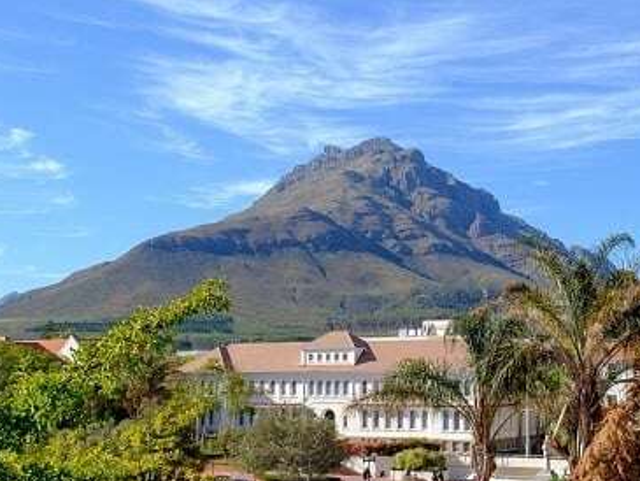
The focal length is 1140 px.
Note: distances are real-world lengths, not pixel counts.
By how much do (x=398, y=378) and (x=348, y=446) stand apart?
44190mm

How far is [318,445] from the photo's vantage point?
180 feet

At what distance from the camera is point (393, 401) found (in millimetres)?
24679

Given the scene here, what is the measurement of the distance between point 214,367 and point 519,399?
54.4m

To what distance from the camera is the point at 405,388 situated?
2406 centimetres

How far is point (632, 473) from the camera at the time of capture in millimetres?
20625

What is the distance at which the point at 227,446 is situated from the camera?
59.1 meters

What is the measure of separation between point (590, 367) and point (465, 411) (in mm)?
2728

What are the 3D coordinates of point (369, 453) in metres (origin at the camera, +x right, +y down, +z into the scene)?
(3.07, 13.30, 70.06)

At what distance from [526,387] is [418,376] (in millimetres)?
2297

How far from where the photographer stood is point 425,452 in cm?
6490

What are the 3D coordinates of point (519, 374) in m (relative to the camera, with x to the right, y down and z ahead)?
(4.15, 2.79, 23.39)

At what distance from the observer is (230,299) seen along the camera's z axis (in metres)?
9.42

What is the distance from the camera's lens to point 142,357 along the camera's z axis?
29.1 ft

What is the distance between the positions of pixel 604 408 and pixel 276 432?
3421 centimetres

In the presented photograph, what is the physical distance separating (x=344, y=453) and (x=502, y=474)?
856 centimetres

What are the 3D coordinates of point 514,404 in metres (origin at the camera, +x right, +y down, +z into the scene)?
(4.13, 3.48, 23.84)

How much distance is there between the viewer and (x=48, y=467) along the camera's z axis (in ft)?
28.1
